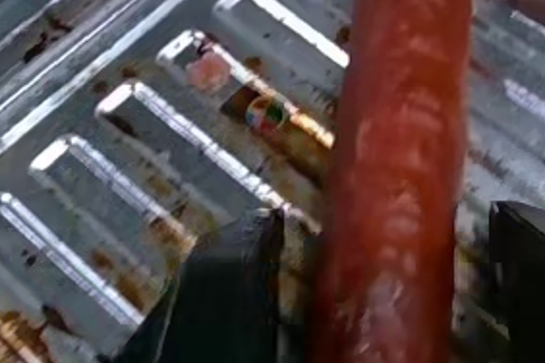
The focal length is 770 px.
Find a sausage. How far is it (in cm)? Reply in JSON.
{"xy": [395, 267], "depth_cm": 8.7}
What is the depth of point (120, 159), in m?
0.11
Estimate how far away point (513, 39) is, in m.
0.12
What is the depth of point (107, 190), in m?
0.11
